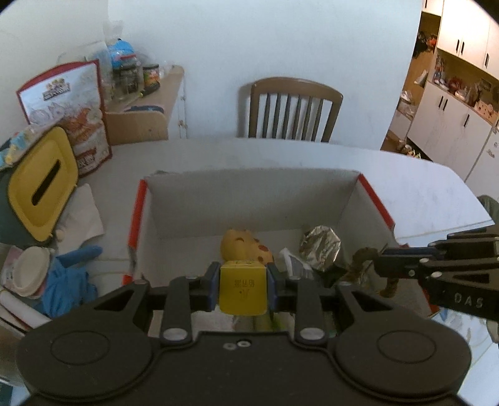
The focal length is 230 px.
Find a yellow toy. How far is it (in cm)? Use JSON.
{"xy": [242, 246], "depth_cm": 25.8}
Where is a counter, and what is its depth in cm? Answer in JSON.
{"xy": [420, 193], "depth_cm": 46.0}
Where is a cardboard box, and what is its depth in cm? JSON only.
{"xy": [249, 193], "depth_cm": 28.3}
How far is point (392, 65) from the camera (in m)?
0.931
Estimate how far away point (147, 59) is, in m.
0.738
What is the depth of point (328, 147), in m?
0.534
